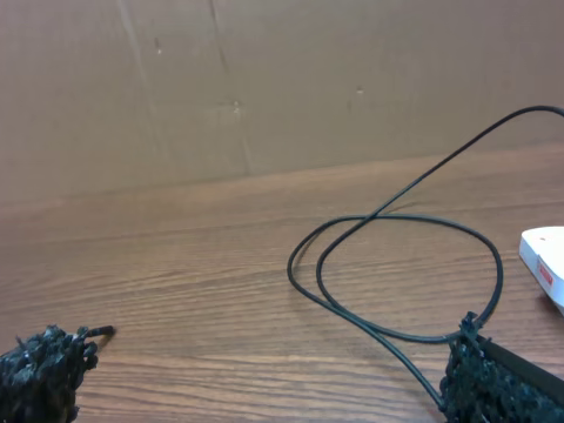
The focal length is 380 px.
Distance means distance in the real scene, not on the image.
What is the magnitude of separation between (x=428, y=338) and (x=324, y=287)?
0.349 feet

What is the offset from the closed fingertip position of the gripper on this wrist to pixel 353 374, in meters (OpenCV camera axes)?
(0.057, 0.088, 0.193)

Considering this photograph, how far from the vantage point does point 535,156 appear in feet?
1.720

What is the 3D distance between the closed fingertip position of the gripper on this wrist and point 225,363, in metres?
0.244

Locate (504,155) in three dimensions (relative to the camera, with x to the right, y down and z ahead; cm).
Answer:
(31.3, -7.9, 54.4)

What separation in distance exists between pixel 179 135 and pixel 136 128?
0.077 meters

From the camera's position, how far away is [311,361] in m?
0.303

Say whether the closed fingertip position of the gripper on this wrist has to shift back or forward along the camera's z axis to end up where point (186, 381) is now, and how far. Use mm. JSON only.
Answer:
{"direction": "forward", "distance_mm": 213}

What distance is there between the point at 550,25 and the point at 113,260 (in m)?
0.638

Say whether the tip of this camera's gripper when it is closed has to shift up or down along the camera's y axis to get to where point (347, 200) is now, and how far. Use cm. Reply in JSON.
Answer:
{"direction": "up", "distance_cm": 5.0}

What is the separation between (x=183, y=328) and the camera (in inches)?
14.21

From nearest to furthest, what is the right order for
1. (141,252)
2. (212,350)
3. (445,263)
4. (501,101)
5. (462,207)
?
(212,350), (445,263), (462,207), (141,252), (501,101)

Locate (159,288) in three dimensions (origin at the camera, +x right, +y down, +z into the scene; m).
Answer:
(-0.138, 0.086, 0.422)

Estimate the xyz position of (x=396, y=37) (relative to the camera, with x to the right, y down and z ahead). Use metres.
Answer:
(0.156, -0.238, 0.523)

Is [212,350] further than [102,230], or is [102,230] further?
[102,230]

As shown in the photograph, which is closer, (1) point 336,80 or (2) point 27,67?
(1) point 336,80

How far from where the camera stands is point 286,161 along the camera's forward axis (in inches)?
24.98

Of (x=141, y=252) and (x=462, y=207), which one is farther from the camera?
(x=141, y=252)

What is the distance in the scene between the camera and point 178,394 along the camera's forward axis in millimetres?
298

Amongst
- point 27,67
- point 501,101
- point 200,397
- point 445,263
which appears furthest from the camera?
point 27,67

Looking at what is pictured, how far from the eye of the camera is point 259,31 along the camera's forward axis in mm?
545

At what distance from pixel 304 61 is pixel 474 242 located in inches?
13.33

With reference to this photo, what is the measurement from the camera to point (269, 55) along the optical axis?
55.9 cm

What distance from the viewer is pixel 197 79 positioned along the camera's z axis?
59.0cm

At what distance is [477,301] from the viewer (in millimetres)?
326

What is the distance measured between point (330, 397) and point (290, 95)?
43.8 centimetres

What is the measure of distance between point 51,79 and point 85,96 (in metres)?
0.064
